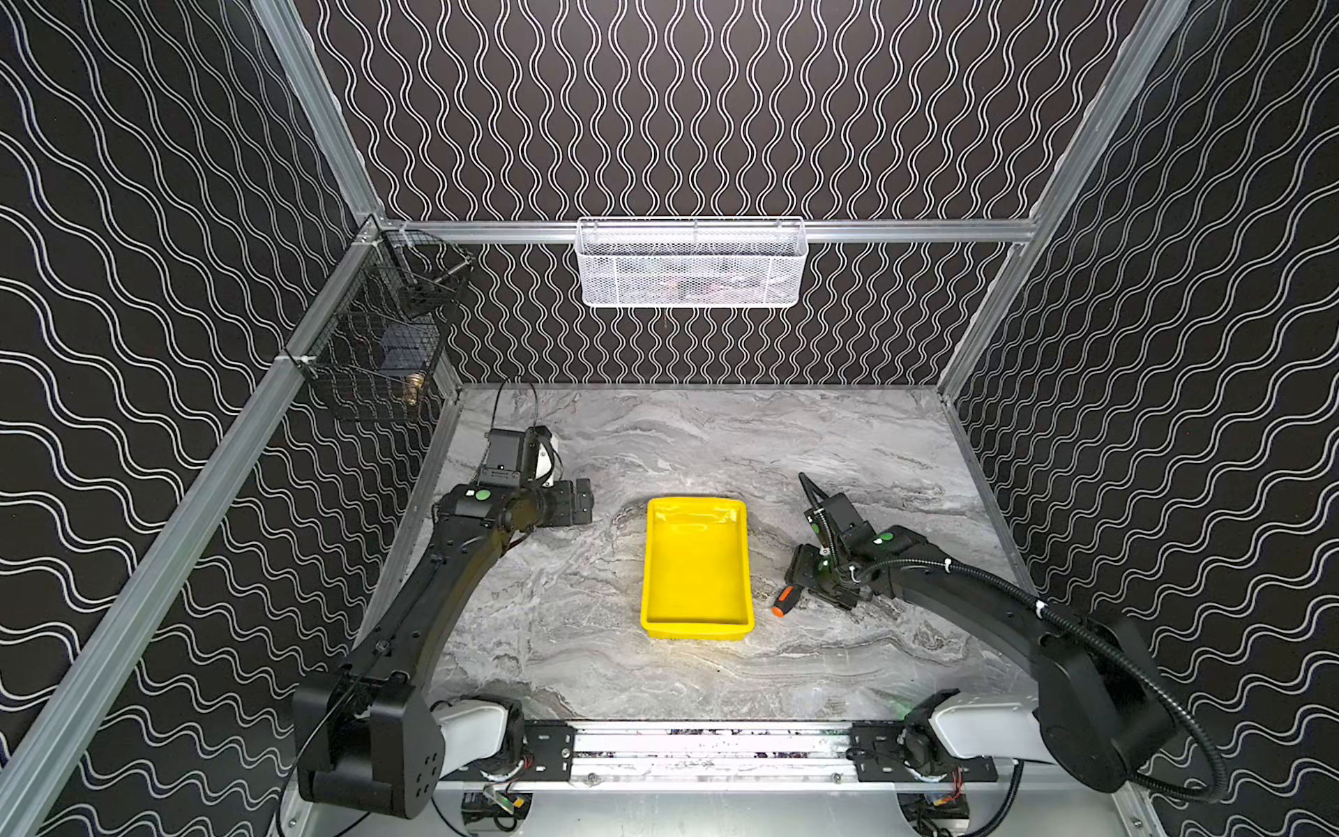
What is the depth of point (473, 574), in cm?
52.4
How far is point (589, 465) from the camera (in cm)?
109.2
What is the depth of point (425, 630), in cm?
45.1
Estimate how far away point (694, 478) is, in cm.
106.6
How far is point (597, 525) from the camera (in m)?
1.001
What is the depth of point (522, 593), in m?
0.916
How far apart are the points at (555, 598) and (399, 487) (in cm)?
41.5
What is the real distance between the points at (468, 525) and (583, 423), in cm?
63.5
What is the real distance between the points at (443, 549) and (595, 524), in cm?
49.6
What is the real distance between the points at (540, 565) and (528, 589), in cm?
4.9
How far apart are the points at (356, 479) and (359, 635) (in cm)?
27.6
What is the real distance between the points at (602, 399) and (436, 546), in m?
0.723
